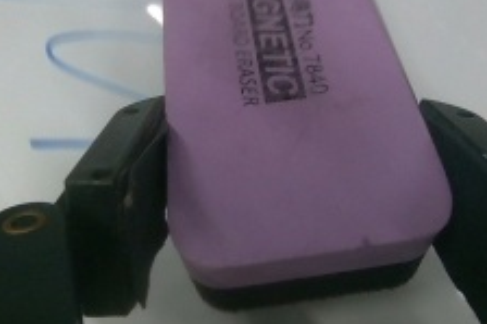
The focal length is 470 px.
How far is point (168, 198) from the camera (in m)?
0.077
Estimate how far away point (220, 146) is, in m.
0.080
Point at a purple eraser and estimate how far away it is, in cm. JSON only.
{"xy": [311, 192], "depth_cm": 7.4}
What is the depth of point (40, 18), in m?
0.152
